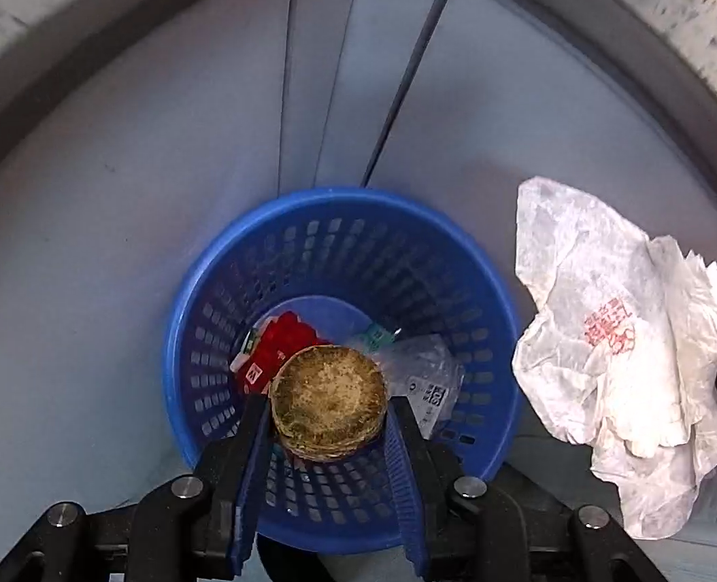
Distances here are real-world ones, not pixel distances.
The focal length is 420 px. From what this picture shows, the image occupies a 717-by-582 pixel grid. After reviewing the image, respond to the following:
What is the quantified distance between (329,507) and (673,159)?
0.331 metres

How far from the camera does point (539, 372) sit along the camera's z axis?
0.334ft

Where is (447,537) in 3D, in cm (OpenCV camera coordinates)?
(1.7, 4.5, 6.7)

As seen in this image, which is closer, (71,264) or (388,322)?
(71,264)

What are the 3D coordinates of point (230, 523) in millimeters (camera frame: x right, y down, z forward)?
(-23, 43, 67)

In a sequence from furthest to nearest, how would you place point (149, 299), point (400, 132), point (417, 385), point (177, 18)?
point (417, 385) → point (400, 132) → point (149, 299) → point (177, 18)

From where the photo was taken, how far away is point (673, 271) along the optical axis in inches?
4.25

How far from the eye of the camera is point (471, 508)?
71 millimetres

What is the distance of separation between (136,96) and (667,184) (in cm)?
22.5

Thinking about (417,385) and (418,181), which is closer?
(418,181)

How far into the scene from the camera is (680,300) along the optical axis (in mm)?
103

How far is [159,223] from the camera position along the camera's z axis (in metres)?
0.186

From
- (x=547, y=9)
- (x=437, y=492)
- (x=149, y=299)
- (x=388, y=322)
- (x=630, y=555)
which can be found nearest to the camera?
(x=630, y=555)

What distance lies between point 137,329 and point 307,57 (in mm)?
188

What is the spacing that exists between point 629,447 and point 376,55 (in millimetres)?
225

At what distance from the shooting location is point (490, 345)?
0.320 metres

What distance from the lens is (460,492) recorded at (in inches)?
2.95

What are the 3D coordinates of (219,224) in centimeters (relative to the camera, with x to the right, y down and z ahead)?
(-8.7, -4.2, 25.4)

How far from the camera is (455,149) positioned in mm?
241

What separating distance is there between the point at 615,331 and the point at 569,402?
29 mm

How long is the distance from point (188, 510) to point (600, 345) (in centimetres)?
11.1

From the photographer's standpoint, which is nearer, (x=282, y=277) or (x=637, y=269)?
(x=637, y=269)

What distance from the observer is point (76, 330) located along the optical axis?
0.547 feet
